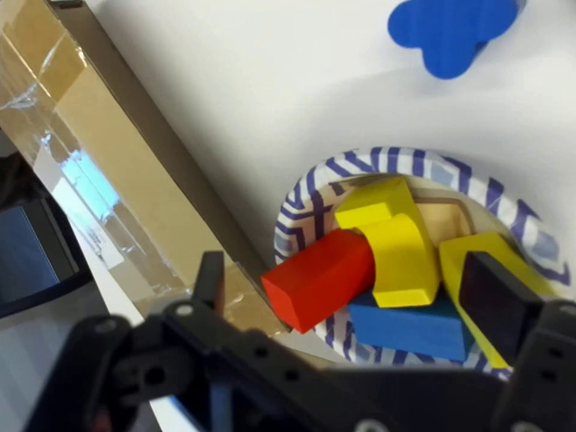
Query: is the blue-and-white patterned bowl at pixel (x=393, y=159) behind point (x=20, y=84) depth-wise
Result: no
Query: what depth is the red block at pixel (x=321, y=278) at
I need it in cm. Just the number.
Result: 23.2
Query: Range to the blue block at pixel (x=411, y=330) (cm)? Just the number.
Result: 23.1
